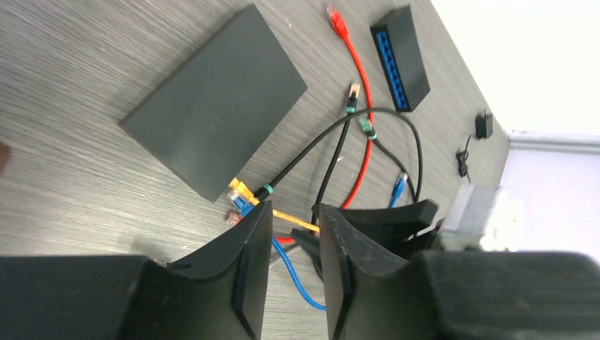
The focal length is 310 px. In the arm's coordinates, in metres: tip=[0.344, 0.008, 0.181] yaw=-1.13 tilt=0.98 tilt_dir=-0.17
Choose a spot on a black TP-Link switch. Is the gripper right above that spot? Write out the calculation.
Black TP-Link switch: at (393, 31)
Going straight down, the gripper lands at: (185, 176)
Error right in the picture ~ 0.286 m
Error up in the picture ~ 0.176 m
Picture right, in the arm's axes = (cos(yaw), sin(yaw)) = (cos(-1.13), sin(-1.13)) = (0.427, -0.904)
Picture up, in the arm's axes = (-sin(yaw), cos(yaw)) = (0.904, 0.427)
Move = error right * picture right + error up * picture up = 0.286 * (0.427, -0.904) + 0.176 * (0.904, 0.427) = (0.281, -0.183) m
Target = tip + move = (0.344, 0.008) + (0.281, -0.183) = (0.625, -0.175) m
Distance to move = sqrt(0.281**2 + (-0.183)**2) = 0.335 m
Lined up (within 0.02 m)? 0.335 >= 0.02, so no
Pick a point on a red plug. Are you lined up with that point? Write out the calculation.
Red plug: at (338, 24)
Going straight down, the gripper lands at: (185, 176)
Error right in the picture ~ 0.194 m
Error up in the picture ~ 0.167 m
Picture right, in the arm's axes = (cos(yaw), sin(yaw)) = (cos(-1.13), sin(-1.13)) = (0.427, -0.904)
Picture up, in the arm's axes = (-sin(yaw), cos(yaw)) = (0.904, 0.427)
Move = error right * picture right + error up * picture up = 0.194 * (0.427, -0.904) + 0.167 * (0.904, 0.427) = (0.234, -0.104) m
Target = tip + move = (0.344, 0.008) + (0.234, -0.104) = (0.578, -0.096) m
Distance to move = sqrt(0.234**2 + (-0.104)**2) = 0.256 m
Lined up (within 0.02 m)? 0.256 >= 0.02, so no
